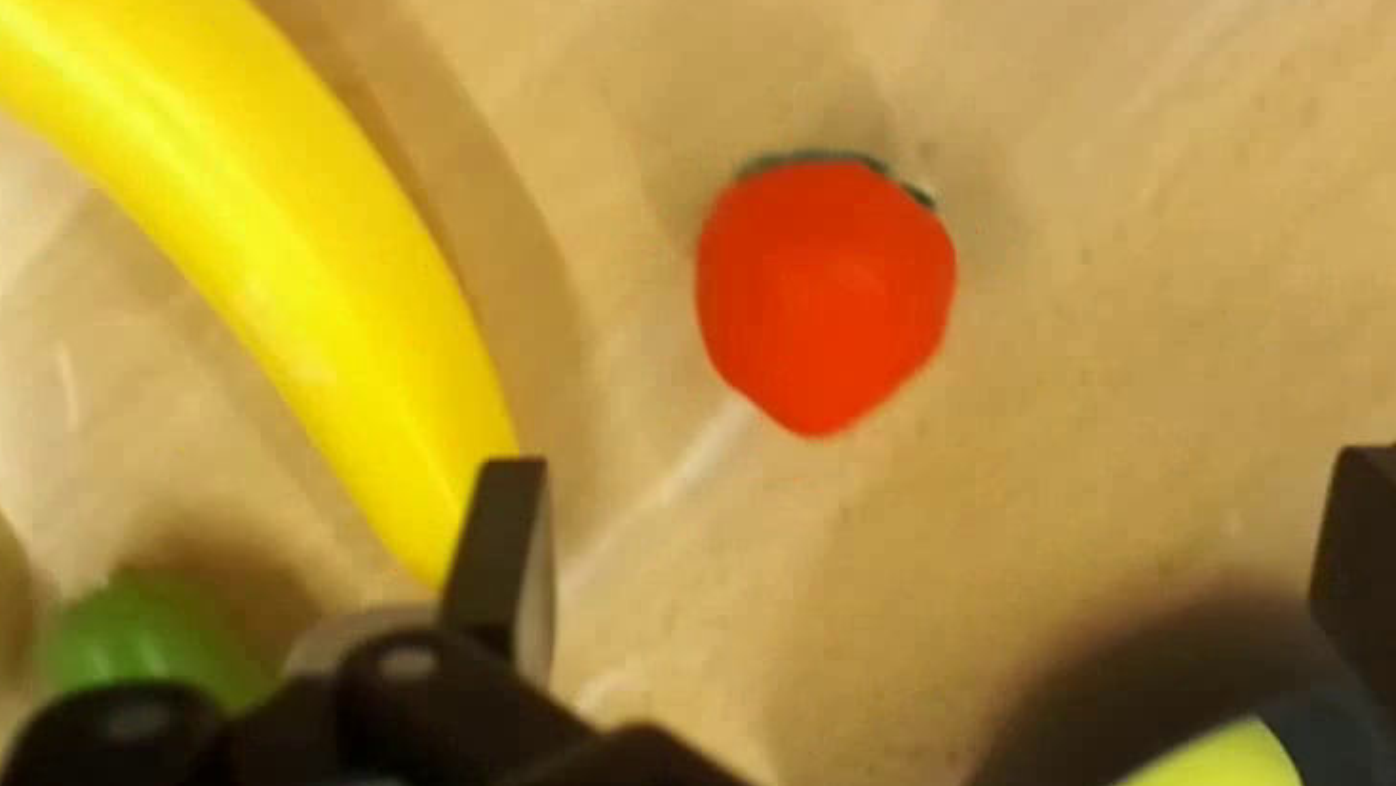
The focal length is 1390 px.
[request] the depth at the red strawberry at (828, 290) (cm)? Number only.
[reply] 23.3
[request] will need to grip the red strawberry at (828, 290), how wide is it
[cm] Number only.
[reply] 4.7
